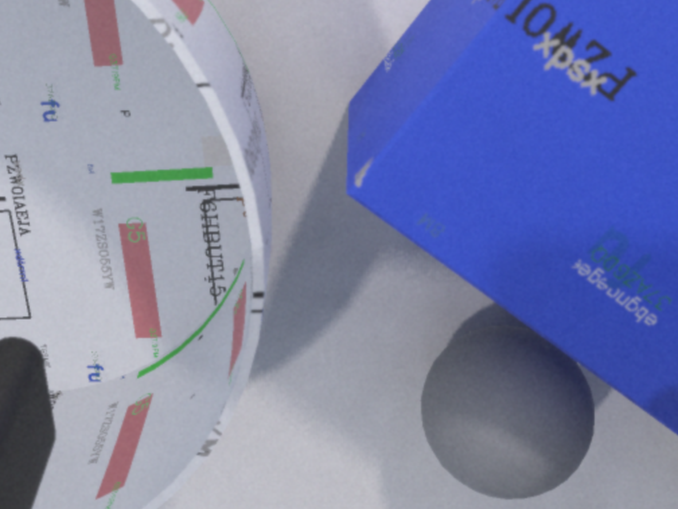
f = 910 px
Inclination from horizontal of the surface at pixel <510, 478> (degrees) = 16
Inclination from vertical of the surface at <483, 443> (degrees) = 67
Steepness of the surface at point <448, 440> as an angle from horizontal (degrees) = 49
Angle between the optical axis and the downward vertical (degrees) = 24
